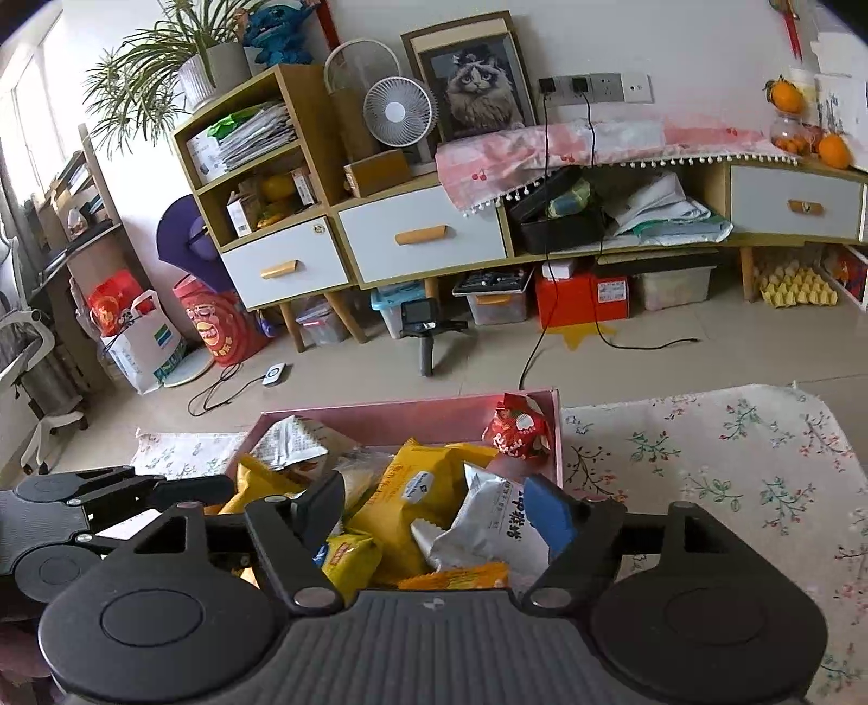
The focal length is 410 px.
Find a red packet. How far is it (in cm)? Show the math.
Position in the image: (516, 429)
Endpoints: (510, 456), (535, 403)
Size in the image = √((535 − 510)² + (456 − 403)²) = 59 px
True size ≈ 3.6 cm
Depth = focal length × true size / size in the image = 410 × 3.6 / 59 = 25.0 cm
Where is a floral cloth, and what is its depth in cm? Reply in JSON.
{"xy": [766, 459], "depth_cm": 20.8}
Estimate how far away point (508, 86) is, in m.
0.80
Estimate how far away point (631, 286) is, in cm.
91.3
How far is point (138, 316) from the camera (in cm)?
121.9
